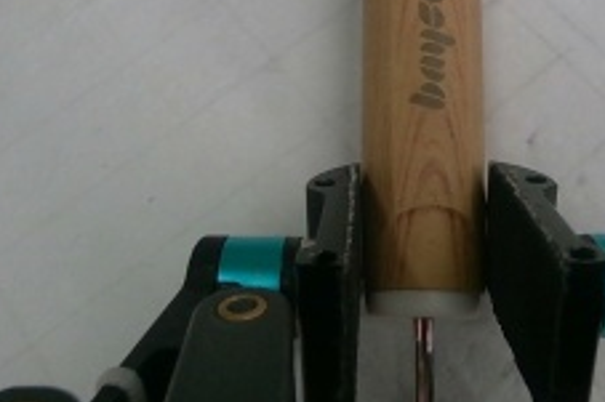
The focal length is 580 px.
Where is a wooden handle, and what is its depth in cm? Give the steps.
Position in the image: (422, 166)
Edge pixels: (366, 94), (481, 94)
Apparent size = 481 − 366 = 115 px
Physical size ≈ 1.9 cm
Distance = focal length × physical size ÷ apparent size = 580 × 1.9 ÷ 115 = 9.6 cm
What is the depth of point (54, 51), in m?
0.128
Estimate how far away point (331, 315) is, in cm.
6.8
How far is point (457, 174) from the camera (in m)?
0.089
